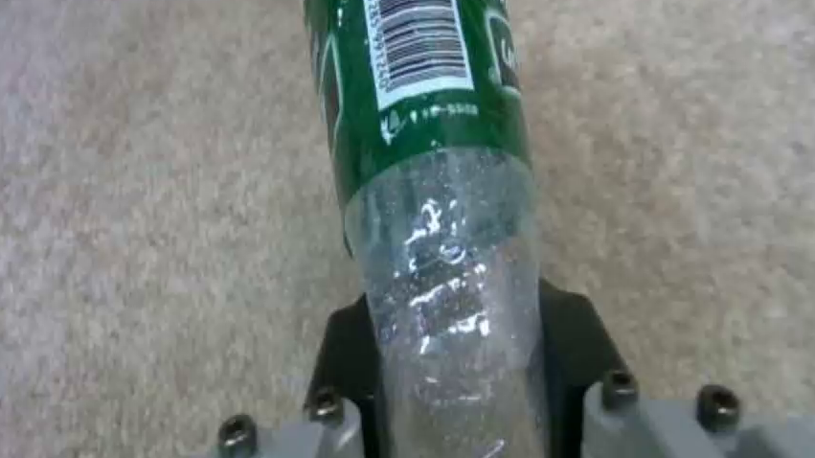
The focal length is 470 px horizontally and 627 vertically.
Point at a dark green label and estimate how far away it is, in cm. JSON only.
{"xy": [415, 63], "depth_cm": 10.0}
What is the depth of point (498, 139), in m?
0.101
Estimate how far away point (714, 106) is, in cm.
17.1
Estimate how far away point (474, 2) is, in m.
0.105
